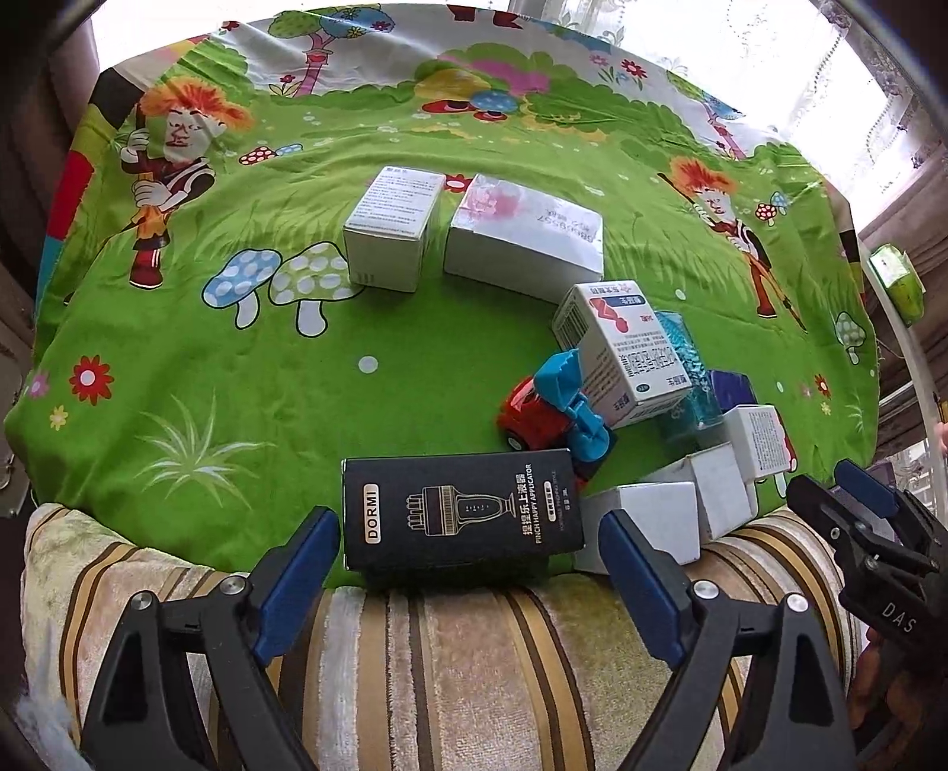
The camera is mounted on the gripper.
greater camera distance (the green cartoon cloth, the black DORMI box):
green cartoon cloth
